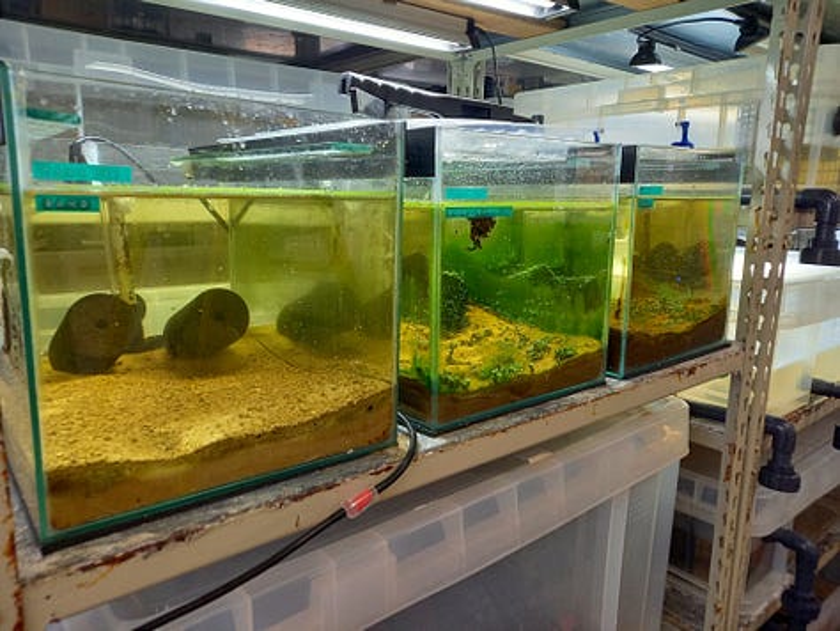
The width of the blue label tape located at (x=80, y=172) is 0.012 m.
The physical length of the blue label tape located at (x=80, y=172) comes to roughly 0.065 m.
